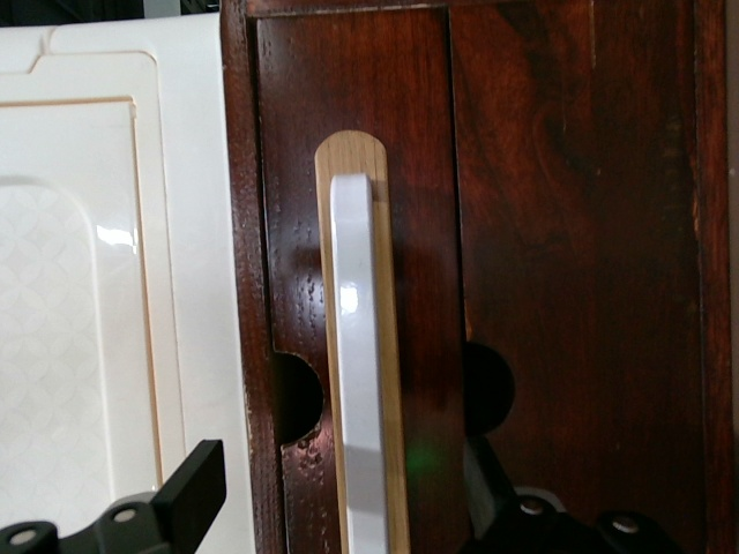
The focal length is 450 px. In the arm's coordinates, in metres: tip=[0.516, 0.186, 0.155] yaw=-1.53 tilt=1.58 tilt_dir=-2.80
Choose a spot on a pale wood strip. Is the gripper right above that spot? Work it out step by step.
Pale wood strip: pixel (393, 347)
Where the gripper would land: (341, 426)
Gap right in the image: about -0.014 m (as if seen from straight overhead; perspective puts the point's pixel right of the landing spot)
Gap up in the image: about -0.027 m (as if seen from straight overhead; perspective puts the point's pixel above the landing spot)
Image right, in the arm's axes = (cos(yaw), sin(yaw)) = (cos(-1.53), sin(-1.53)) = (0.041, -0.999)
Image up, in the arm's axes = (-sin(yaw), cos(yaw)) = (0.999, 0.041)
Move = gap right * image right + gap up * image up = -0.014 * (0.041, -0.999) + (-0.027) * (0.999, 0.041) = (-0.028, 0.013) m
Target = tip + move = (0.516, 0.186) + (-0.028, 0.013) = (0.488, 0.199) m
Length of the move = sqrt((-0.028)^2 + 0.013^2) = 0.031 m
Lined up (within 0.02 m)? 0.031 >= 0.02, so no
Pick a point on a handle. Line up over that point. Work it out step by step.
Handle: pixel (356, 347)
Where the gripper would land: (341, 426)
Gap right in the image: about -0.030 m (as if seen from straight overhead; perspective puts the point's pixel right of the landing spot)
Gap up in the image: about -0.005 m (as if seen from straight overhead; perspective puts the point's pixel above the landing spot)
Image right, in the arm's axes = (cos(yaw), sin(yaw)) = (cos(-1.53), sin(-1.53)) = (0.041, -0.999)
Image up, in the arm's axes = (-sin(yaw), cos(yaw)) = (0.999, 0.041)
Move = gap right * image right + gap up * image up = -0.030 * (0.041, -0.999) + (-0.005) * (0.999, 0.041) = (-0.006, 0.030) m
Target = tip + move = (0.516, 0.186) + (-0.006, 0.030) = (0.510, 0.216) m
Length of the move = sqrt((-0.006)^2 + 0.030^2) = 0.031 m
Lined up before the move (within 0.02 m)? 0.031 >= 0.02, so no
